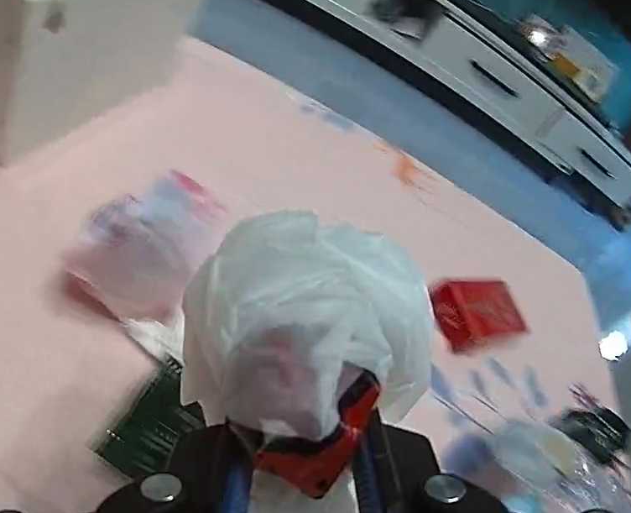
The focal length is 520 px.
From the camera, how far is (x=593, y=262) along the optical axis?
6.116 ft

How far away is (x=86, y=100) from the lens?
1.049ft

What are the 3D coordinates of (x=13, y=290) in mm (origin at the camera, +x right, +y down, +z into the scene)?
(-160, 18, 241)

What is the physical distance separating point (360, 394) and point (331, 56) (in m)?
1.745

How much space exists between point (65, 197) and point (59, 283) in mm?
63

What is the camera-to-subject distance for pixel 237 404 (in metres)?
0.096

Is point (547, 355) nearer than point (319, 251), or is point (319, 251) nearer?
point (319, 251)

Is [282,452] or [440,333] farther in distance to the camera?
[440,333]

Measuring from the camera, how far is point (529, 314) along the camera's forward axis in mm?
495

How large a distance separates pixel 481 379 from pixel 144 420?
280 millimetres

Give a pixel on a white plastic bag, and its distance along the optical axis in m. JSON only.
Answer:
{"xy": [310, 311], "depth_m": 0.100}

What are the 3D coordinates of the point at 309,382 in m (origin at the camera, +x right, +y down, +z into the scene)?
(-0.001, 0.024, 0.095)

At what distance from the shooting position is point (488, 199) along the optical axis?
1.640 m

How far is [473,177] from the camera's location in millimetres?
1673

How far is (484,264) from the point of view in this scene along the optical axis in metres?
0.501

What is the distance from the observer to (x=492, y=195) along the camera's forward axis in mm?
1677

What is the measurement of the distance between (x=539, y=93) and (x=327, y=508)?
6.671ft
